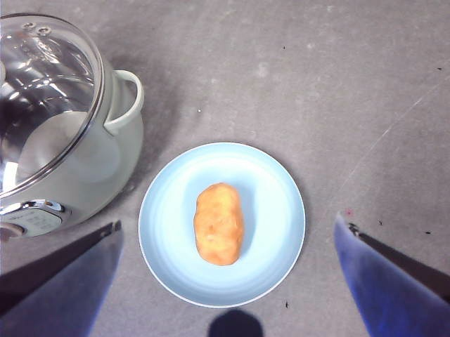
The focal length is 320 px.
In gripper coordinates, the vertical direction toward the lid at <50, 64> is up.
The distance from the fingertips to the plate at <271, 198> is 274 millimetres.
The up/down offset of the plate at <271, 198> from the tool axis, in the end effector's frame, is 110 millimetres down.
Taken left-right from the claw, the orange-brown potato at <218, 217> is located 13 millimetres to the left.
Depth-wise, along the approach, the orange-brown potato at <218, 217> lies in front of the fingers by 186 millimetres.
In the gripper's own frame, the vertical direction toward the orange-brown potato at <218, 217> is down.
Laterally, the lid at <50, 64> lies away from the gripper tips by 232 millimetres to the left.
